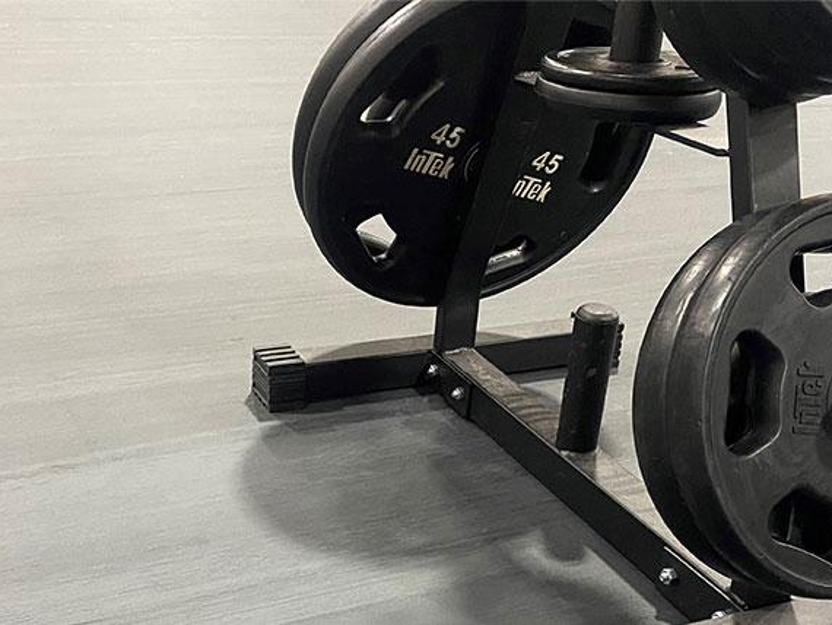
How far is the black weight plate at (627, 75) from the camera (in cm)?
102.0
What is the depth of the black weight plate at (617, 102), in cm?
101.3
